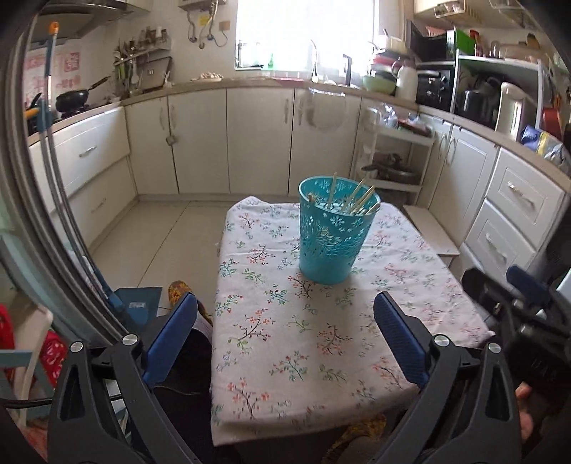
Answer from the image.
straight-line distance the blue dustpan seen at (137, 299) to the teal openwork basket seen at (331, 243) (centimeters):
87.3
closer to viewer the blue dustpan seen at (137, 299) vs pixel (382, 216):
pixel (382, 216)
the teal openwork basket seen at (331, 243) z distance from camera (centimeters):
32.6
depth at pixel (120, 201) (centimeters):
116.9
